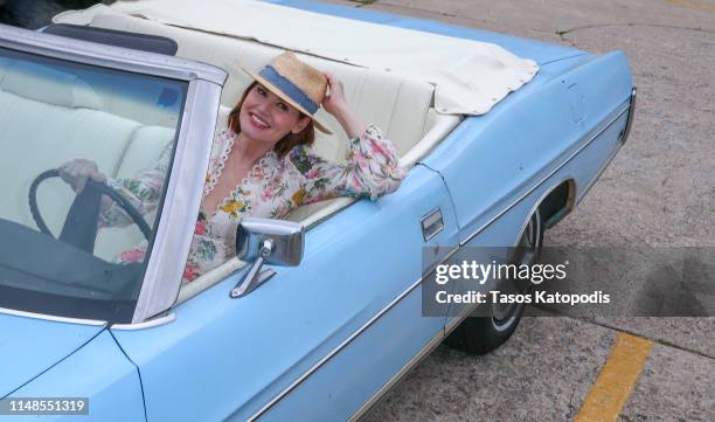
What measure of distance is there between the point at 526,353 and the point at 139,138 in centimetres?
199

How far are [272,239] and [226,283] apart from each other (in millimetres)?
178

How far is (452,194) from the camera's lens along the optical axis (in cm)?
266

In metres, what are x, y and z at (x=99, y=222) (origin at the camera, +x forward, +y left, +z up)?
(1.92, 0.56, -0.03)

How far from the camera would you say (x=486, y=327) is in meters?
3.27

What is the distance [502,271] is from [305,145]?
0.96 m

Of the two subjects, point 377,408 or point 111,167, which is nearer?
point 111,167

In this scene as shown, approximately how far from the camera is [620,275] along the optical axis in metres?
4.06

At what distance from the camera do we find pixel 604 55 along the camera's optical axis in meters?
3.82

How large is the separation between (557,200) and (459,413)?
1009 millimetres

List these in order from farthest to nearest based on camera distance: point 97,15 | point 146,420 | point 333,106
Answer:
point 97,15, point 333,106, point 146,420

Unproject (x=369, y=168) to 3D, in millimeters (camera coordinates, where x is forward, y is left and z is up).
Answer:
(2379, -33, 113)

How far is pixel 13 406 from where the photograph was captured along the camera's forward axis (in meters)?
1.55

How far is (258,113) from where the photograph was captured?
8.15 ft

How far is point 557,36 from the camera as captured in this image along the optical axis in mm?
8148

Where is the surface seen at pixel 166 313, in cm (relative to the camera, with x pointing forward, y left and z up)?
(182, 39, -21)

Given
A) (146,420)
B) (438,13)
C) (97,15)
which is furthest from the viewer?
(438,13)

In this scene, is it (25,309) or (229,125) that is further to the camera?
(229,125)

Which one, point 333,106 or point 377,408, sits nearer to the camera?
point 333,106

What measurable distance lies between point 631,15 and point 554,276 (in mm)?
5936

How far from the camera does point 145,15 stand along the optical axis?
12.0 ft

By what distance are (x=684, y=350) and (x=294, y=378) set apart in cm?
210

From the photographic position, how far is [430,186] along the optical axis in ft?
8.47
